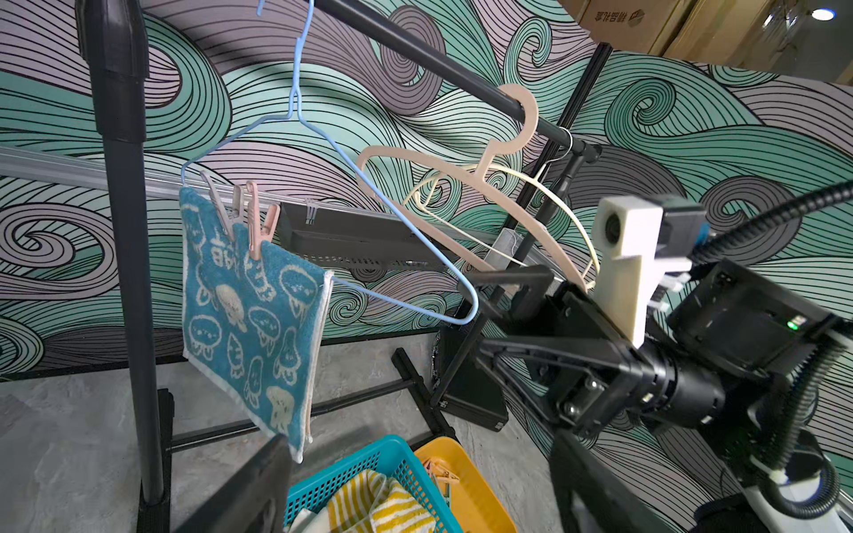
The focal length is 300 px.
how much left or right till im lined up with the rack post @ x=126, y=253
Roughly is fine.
25 centimeters left

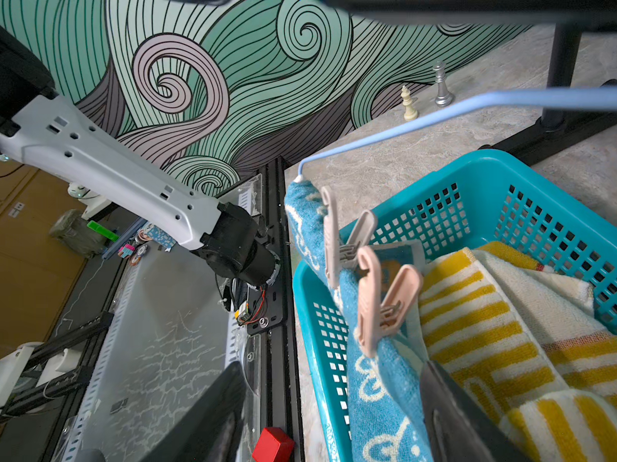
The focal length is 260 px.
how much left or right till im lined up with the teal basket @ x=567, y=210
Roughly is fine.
20 centimeters right

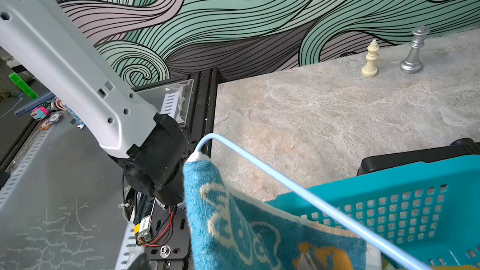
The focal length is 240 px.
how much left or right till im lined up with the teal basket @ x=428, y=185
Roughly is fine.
19 centimeters right

